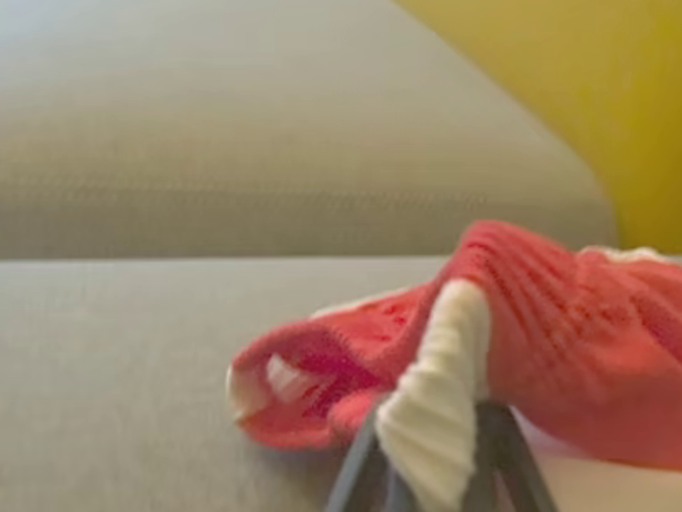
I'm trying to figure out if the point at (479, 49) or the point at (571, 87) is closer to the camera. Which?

The point at (571, 87)

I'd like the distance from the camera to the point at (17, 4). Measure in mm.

~733 mm

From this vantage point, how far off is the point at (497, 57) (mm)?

~884 mm

